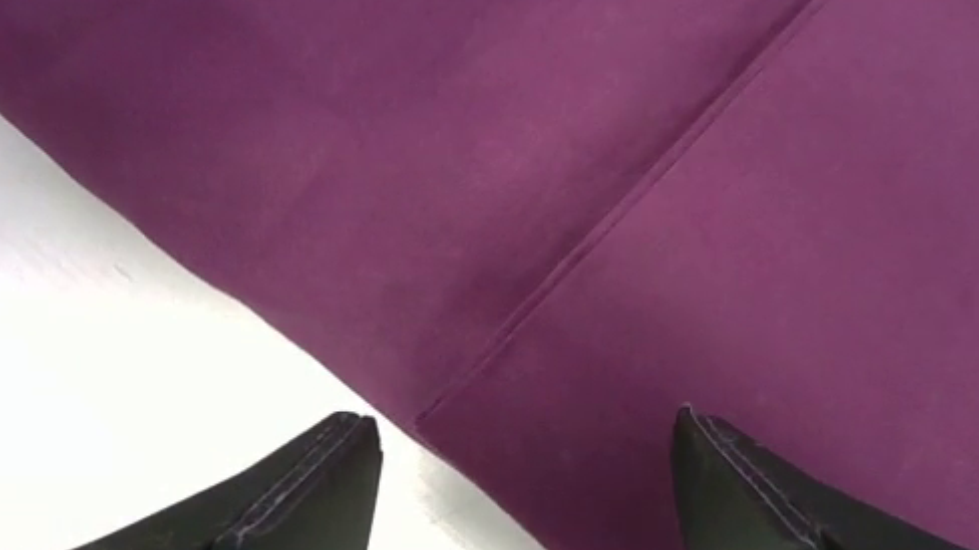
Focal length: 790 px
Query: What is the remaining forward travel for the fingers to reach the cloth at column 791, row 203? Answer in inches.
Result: Approx. 1.8 in.
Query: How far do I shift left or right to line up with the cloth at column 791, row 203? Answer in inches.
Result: 2.4 in to the right.
